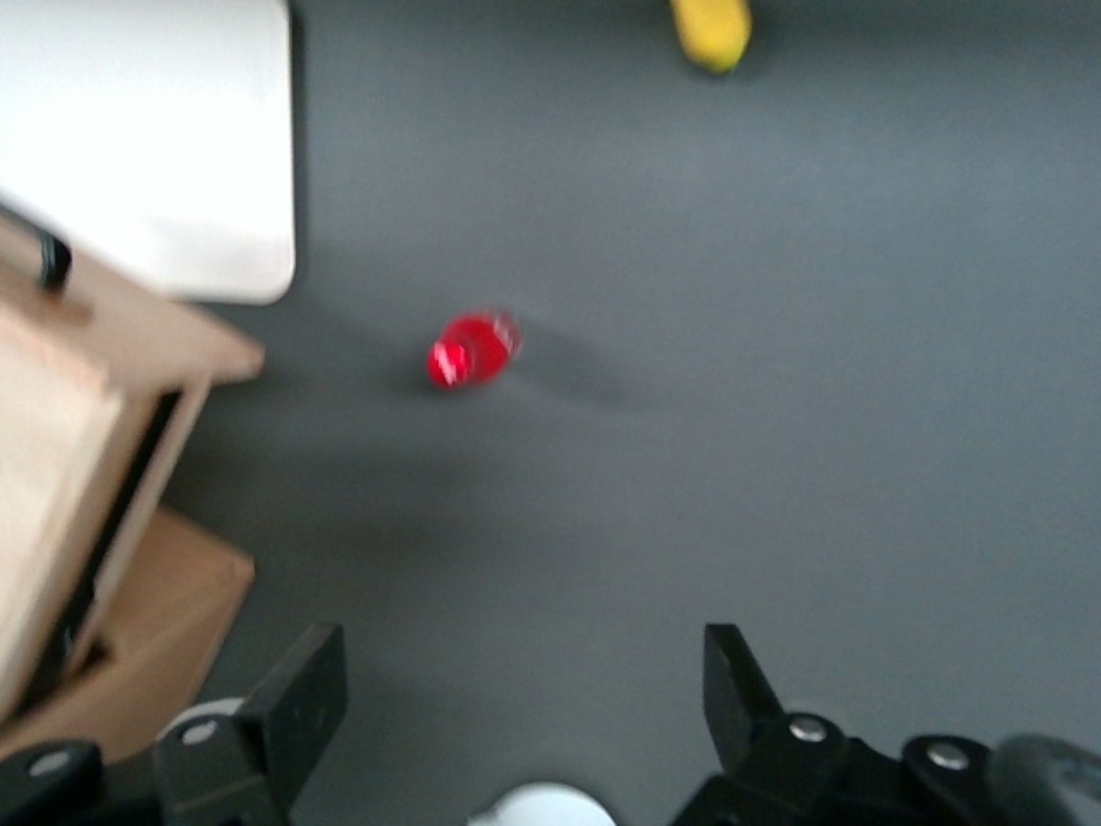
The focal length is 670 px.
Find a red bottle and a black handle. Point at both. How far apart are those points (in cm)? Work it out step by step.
Red bottle: pixel (475, 345), depth ≈ 46.2 cm
Black handle: pixel (55, 253), depth ≈ 35.4 cm
Difference in the image plane ≈ 21.7 cm
Depth difference = 46.2 − 35.4 = 10.8 cm
Total distance = √(difference in the image plane² + depth difference²) = √(21.7² + 10.8²) = 24.2 cm
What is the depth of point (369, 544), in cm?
66.6
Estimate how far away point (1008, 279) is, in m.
0.56
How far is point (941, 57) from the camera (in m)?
0.53
